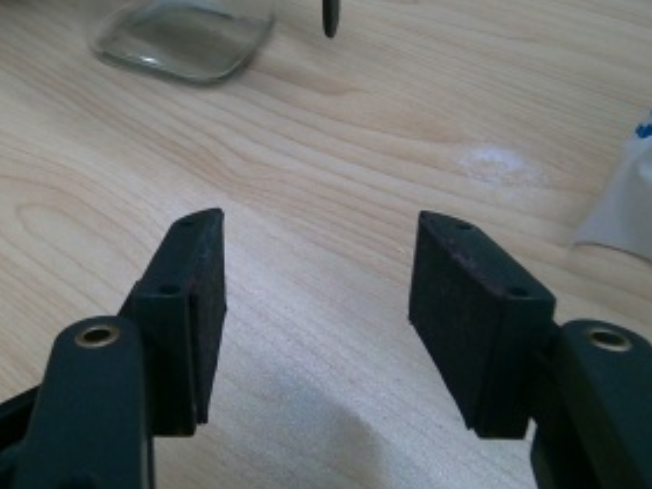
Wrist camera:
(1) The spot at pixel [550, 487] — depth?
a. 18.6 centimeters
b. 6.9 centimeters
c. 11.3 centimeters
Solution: b. 6.9 centimeters
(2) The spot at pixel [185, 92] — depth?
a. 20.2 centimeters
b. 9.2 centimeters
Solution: a. 20.2 centimeters
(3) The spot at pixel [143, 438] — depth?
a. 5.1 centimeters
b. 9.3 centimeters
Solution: a. 5.1 centimeters
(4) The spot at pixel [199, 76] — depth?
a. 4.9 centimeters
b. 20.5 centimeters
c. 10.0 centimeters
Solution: b. 20.5 centimeters
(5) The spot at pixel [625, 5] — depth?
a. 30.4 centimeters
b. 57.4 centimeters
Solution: a. 30.4 centimeters
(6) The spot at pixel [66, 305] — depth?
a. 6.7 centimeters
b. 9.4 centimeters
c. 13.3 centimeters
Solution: c. 13.3 centimeters
